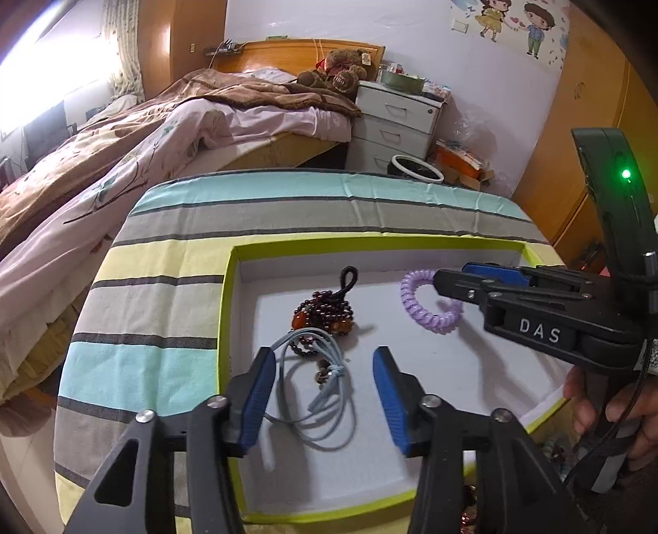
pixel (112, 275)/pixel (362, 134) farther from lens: pixel (362, 134)
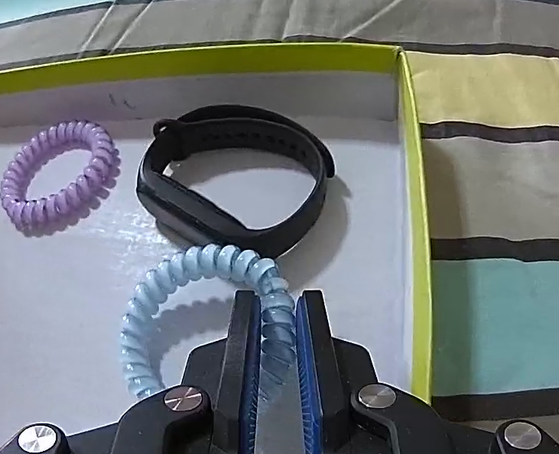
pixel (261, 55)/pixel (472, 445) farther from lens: pixel (261, 55)
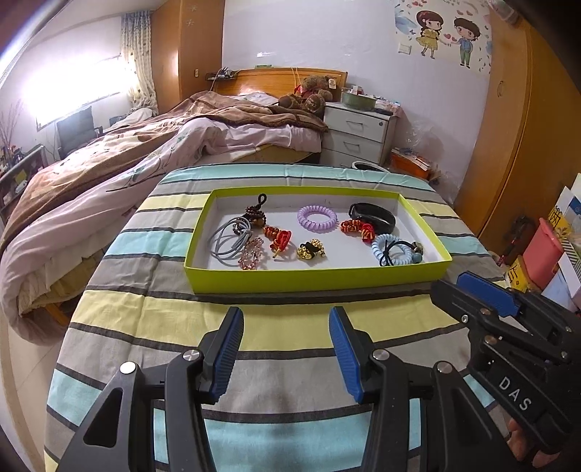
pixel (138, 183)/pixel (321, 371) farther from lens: pixel (138, 183)
